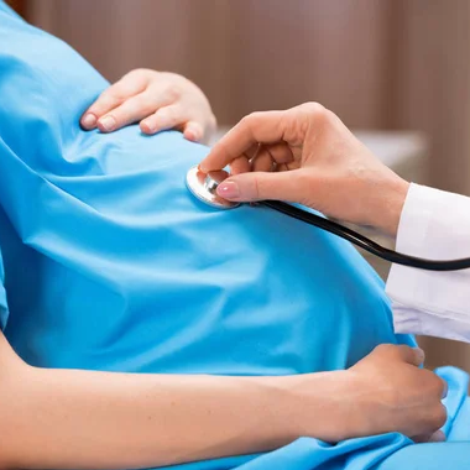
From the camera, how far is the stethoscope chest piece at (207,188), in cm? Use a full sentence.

From the viewpoint of this photo, the stethoscope chest piece at (207,188) is 111.6cm away.

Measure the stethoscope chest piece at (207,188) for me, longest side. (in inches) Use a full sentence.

The length of the stethoscope chest piece at (207,188) is about 2.0in.

